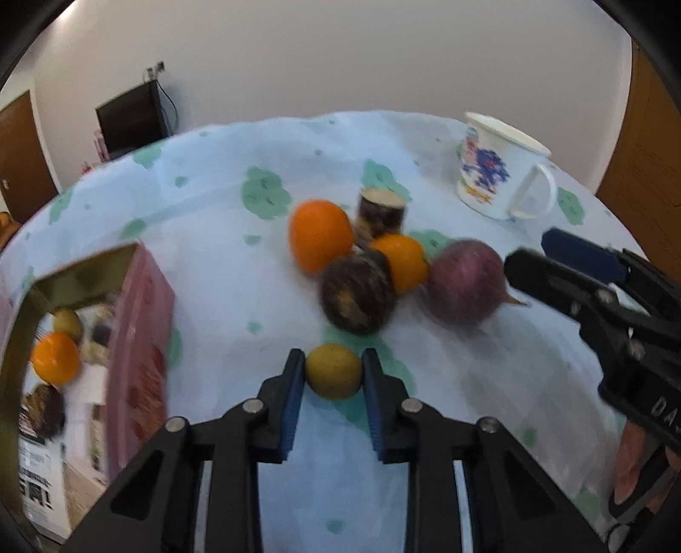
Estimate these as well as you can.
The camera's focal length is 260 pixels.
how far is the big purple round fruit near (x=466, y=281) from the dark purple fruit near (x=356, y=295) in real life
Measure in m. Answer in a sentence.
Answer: The vector from the dark purple fruit near (x=356, y=295) to the big purple round fruit near (x=466, y=281) has a length of 0.057 m.
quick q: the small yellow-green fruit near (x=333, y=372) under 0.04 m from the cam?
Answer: No
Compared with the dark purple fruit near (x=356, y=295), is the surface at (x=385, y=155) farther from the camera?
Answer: Yes
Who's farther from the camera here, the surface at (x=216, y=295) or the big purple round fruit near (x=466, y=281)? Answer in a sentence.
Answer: Of the pair the surface at (x=216, y=295) and the big purple round fruit near (x=466, y=281), the one farther out is the surface at (x=216, y=295).
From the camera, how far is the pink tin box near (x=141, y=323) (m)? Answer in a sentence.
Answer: The depth of the pink tin box near (x=141, y=323) is 0.106 m.
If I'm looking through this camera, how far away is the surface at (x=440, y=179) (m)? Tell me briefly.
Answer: The depth of the surface at (x=440, y=179) is 0.271 m.
